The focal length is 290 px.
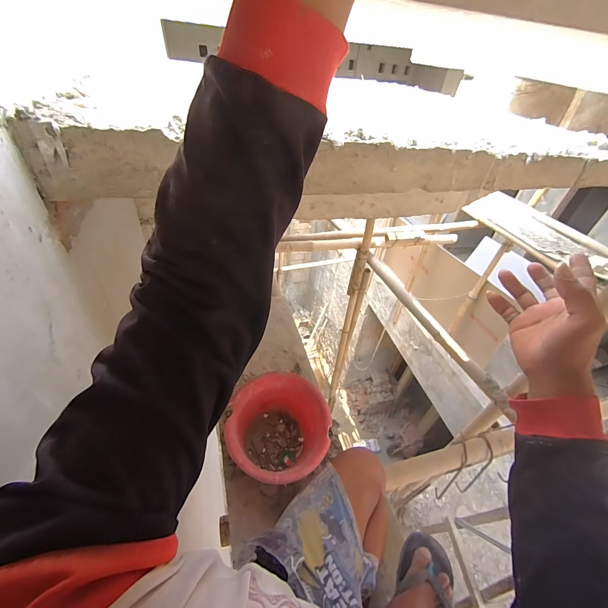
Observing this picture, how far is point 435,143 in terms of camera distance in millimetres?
494

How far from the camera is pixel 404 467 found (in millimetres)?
959

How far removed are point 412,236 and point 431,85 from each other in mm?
1052

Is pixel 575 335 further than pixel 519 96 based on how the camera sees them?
No

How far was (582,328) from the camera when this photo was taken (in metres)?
0.272

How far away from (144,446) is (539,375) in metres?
0.371

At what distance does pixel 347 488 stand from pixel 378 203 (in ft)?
3.172

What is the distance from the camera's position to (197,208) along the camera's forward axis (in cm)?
19.2

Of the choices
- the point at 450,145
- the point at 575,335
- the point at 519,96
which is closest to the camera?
the point at 575,335

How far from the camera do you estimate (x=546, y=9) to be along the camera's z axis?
302mm

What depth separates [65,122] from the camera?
33.3cm

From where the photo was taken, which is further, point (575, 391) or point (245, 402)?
point (245, 402)

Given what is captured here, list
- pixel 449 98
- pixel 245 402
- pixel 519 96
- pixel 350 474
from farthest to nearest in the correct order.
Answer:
pixel 449 98
pixel 519 96
pixel 245 402
pixel 350 474

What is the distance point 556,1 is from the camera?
0.299 metres

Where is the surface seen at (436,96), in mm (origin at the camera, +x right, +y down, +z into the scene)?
(547, -852, 1209)

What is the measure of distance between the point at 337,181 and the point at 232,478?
755mm

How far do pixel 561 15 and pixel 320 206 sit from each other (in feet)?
2.598

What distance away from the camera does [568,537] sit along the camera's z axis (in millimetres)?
275

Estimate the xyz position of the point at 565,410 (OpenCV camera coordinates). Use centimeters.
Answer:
(25.7, 10.5, 28.9)

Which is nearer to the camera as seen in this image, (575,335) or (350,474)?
(575,335)

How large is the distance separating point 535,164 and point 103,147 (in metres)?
0.721

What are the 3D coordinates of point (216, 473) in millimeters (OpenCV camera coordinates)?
(-244, 476, 822)

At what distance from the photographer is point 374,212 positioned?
117.8cm
